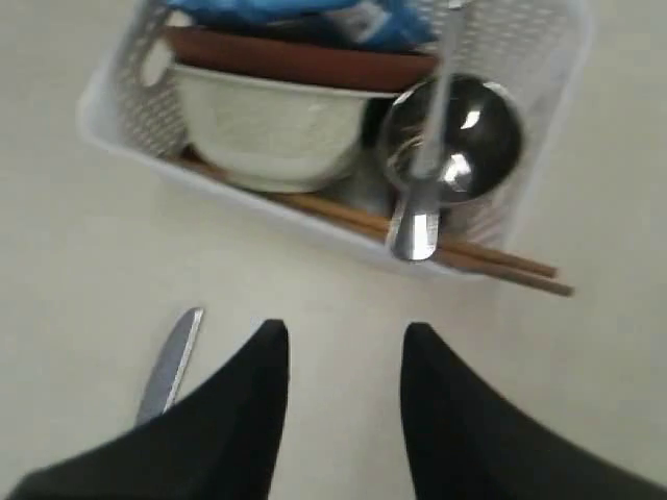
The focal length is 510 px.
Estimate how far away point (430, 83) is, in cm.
24.4
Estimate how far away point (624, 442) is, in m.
0.286
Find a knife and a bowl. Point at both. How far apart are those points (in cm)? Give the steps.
Knife: pixel (161, 391), depth ≈ 30.1 cm
Bowl: pixel (281, 138), depth ≈ 23.2 cm
Offset across the image ≈ 15.6 cm
Depth offset = 30.1 − 23.2 = 6.9 cm
Straight-line distance = √(offset across the image² + depth offset²) = √(15.6² + 6.9²) = 17.1 cm
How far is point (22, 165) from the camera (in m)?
0.340
